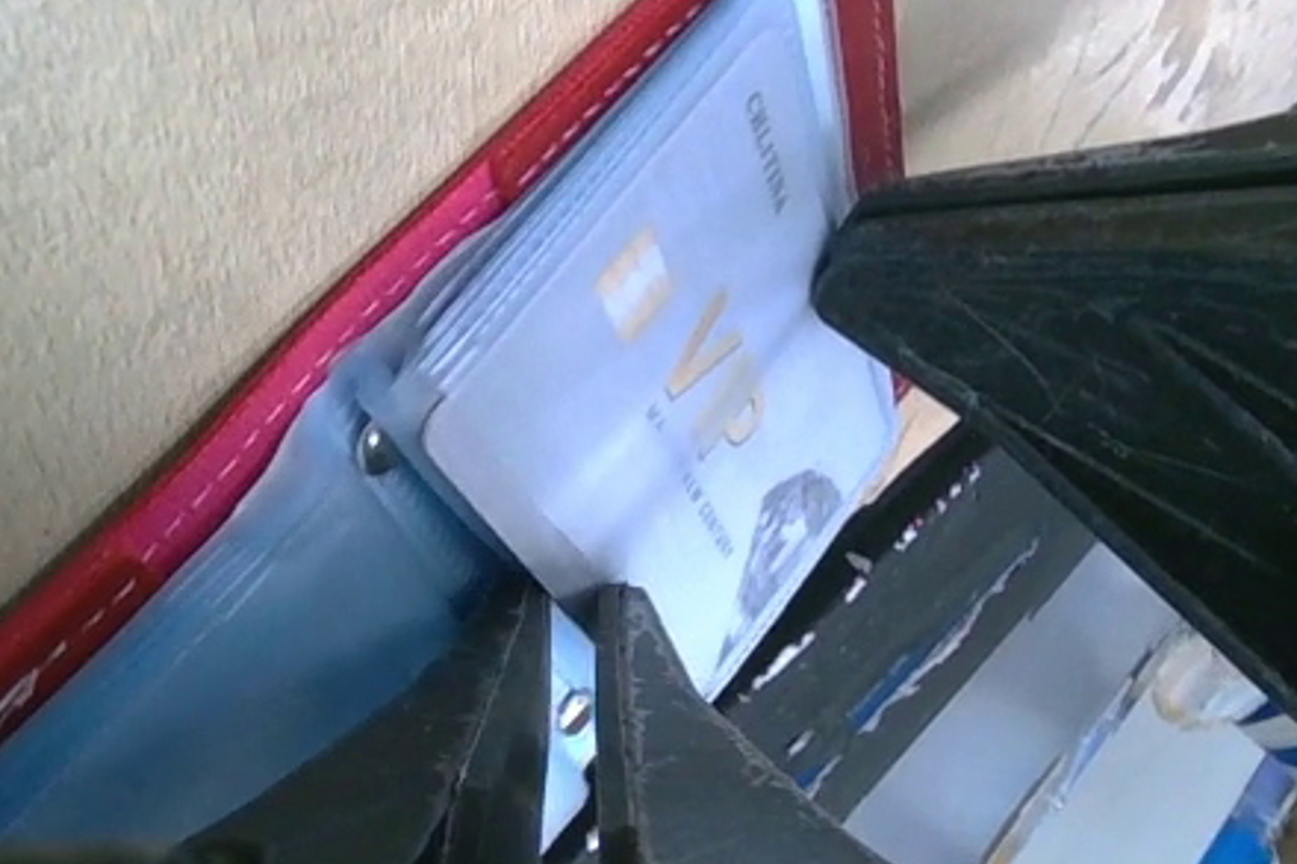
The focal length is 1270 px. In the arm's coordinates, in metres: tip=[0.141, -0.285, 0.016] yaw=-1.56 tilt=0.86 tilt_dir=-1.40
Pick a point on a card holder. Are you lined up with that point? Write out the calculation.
Card holder: pixel (1, 679)
Where the gripper would land, going straight down: (522, 569)
Offset right in the image ≈ -0.055 m
Offset up in the image ≈ 0.035 m (as if seen from straight overhead; perspective puts the point's pixel below the landing spot)
Image right, in the arm's axes = (cos(yaw), sin(yaw)) = (cos(-1.56), sin(-1.56)) = (0.011, -1.000)
Image up, in the arm's axes = (-sin(yaw), cos(yaw)) = (1.000, 0.011)
Move = offset right × image right + offset up × image up = -0.055 × (0.011, -1.000) + 0.035 × (1.000, 0.011) = (0.034, 0.055) m
Goal = tip + move = (0.141, -0.285) + (0.034, 0.055) = (0.175, -0.230) m
Distance to move = √(0.034² + 0.055²) = 0.065 m
Lined up (within 0.02 m)? 0.065 ≥ 0.02, so no
